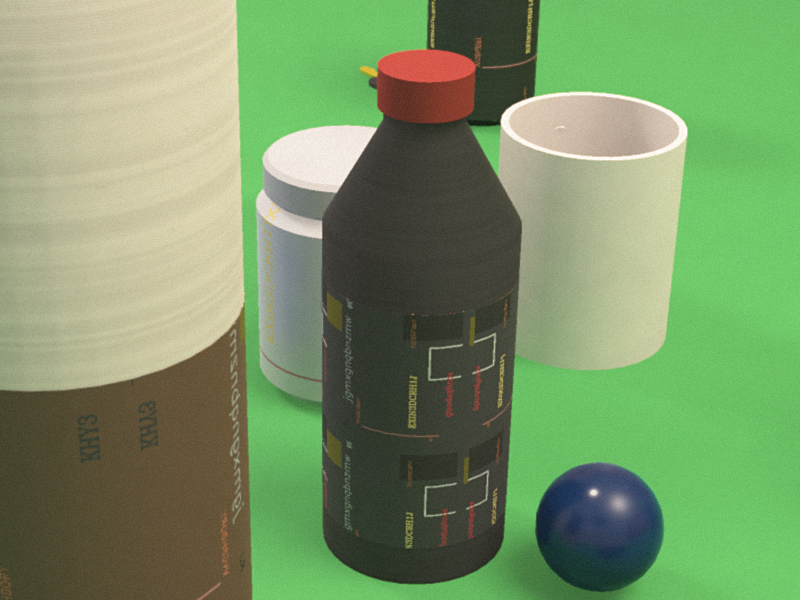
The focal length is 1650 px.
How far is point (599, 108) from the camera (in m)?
0.71
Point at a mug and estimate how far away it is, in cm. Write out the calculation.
Location: (593, 225)
Endpoints: (578, 369), (596, 93)
Size in the image = √((596 − 578)² + (369 − 93)²) = 277 px
Physical size ≈ 12.0 cm
Depth = focal length × physical size / size in the image = 1650 × 12.0 / 277 = 71.5 cm
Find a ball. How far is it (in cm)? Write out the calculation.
Location: (599, 527)
Endpoints: (600, 462), (600, 591)
Size in the image = 591 − 462 = 129 px
Physical size ≈ 4.2 cm
Depth = focal length × physical size / size in the image = 1650 × 4.2 / 129 = 53.7 cm
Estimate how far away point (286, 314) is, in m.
0.64
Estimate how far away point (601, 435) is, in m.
0.64
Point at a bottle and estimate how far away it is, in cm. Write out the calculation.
Location: (418, 335)
Endpoints: (422, 50), (422, 583)
Size in the image = 583 − 50 = 533 px
Physical size ≈ 17.8 cm
Depth = focal length × physical size / size in the image = 1650 × 17.8 / 533 = 55.1 cm
